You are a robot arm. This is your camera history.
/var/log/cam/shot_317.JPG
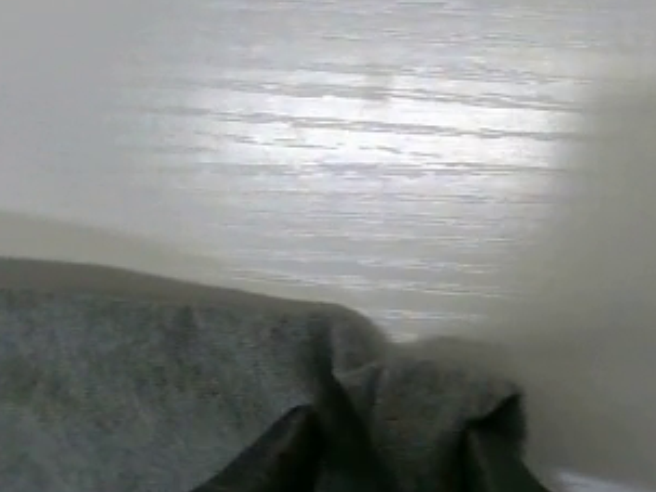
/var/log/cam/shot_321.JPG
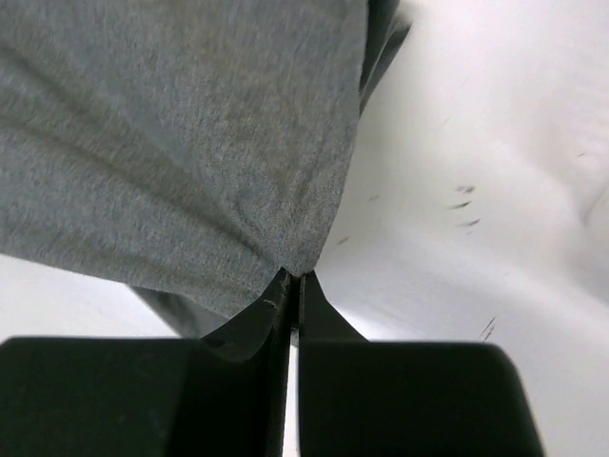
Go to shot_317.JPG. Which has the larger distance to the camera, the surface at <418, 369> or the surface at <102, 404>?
the surface at <102, 404>
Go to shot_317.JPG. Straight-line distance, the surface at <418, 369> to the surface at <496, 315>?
17 millimeters
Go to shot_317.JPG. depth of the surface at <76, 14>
166 millimeters
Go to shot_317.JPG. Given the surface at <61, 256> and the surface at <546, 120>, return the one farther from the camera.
the surface at <61, 256>
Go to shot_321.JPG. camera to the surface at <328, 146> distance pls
202 millimeters
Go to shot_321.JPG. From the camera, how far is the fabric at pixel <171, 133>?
211 millimeters
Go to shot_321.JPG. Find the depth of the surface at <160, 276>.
208 millimeters
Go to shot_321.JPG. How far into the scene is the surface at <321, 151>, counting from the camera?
202 millimeters
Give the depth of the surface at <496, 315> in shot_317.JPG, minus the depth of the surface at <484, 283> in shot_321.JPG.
-111 millimeters
